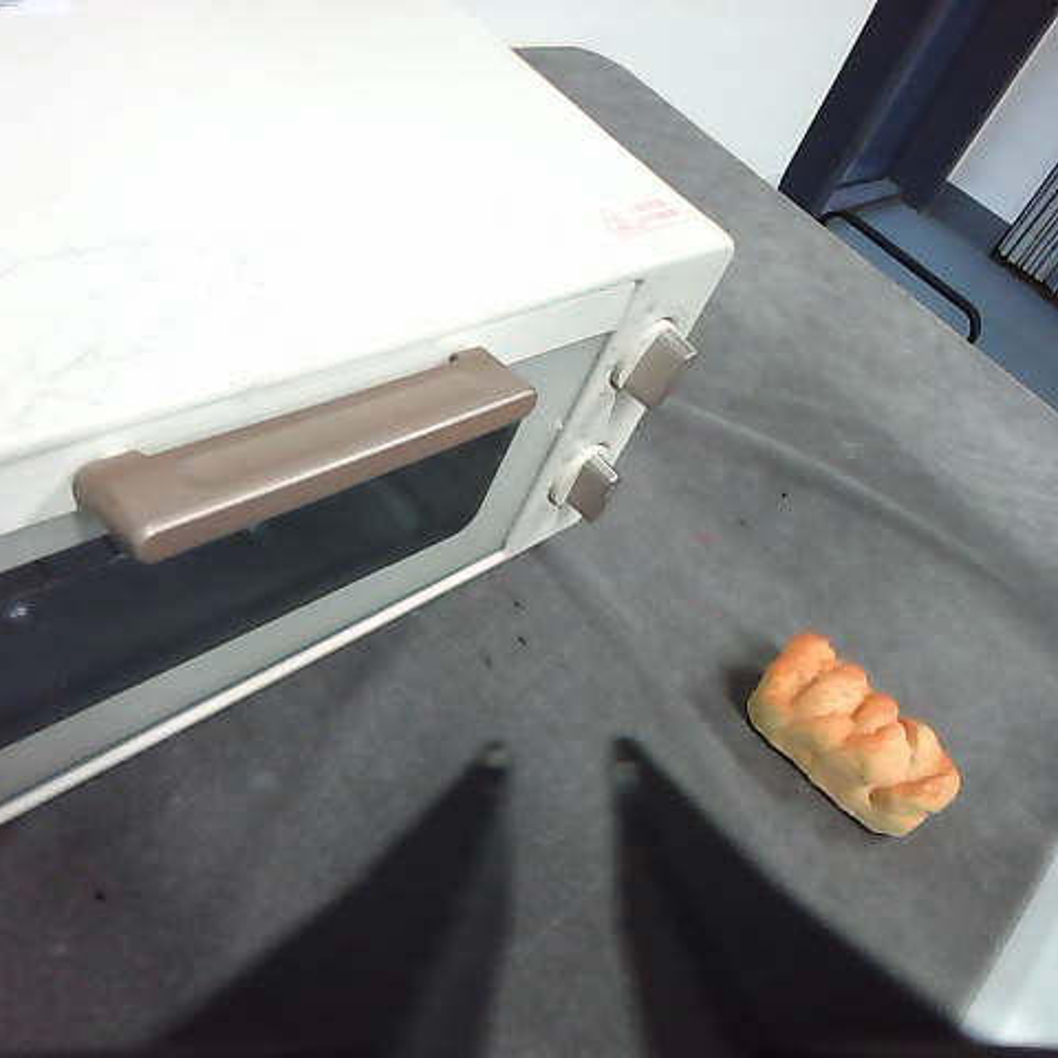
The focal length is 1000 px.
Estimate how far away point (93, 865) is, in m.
0.36
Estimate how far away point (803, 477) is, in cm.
69.0
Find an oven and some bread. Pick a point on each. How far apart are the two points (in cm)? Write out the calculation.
Oven: at (175, 199), depth ~ 29.2 cm
Bread: at (854, 735), depth ~ 48.1 cm
Gap across the image ~ 31.8 cm
Depth gap = 48.1 - 29.2 = 18.9 cm
Total distance = sqrt(gap across the image**2 + depth gap**2) = sqrt(31.8**2 + 18.9**2) = 37.0 cm
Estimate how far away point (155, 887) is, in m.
0.36
